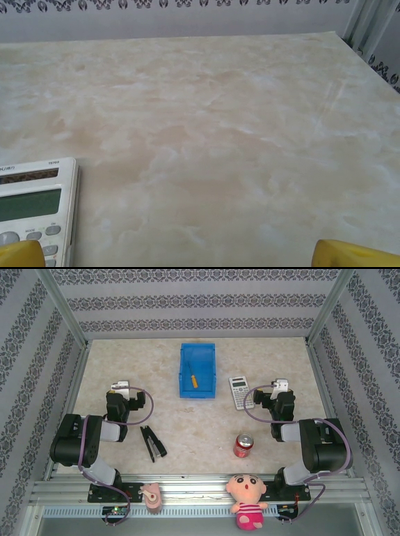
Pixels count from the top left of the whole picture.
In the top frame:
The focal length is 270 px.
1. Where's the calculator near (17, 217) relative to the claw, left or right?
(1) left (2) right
(1) left
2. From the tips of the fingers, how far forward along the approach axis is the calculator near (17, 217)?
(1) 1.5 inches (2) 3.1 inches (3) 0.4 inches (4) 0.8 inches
(2) 3.1 inches
